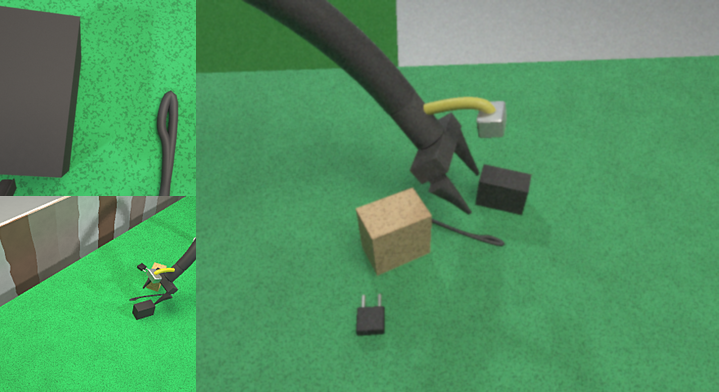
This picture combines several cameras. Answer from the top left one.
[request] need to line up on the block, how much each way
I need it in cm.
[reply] Roughly 3.4 cm left and 3.2 cm up.
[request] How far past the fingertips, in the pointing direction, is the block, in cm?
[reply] 1.7 cm or so.
